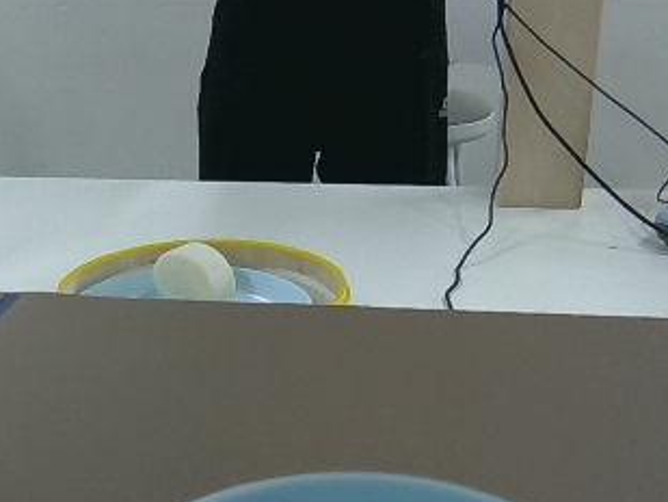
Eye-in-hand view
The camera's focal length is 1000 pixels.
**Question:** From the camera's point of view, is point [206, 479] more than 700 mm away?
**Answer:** no

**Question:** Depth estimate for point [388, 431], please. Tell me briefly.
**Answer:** Point [388, 431] lies at roughly 450 mm from the camera.

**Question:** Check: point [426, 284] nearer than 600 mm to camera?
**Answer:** no

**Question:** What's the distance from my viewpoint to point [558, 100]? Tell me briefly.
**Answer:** Point [558, 100] lies at roughly 1128 mm from the camera.

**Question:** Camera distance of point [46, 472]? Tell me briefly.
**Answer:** The camera sees point [46, 472] at a depth of 414 mm.

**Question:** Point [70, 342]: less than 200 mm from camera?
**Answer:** no

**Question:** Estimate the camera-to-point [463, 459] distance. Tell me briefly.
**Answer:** Looking through the camera, point [463, 459] is about 427 mm away.

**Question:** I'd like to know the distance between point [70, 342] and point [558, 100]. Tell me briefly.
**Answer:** distance from point [70, 342] to point [558, 100] is roughly 735 mm

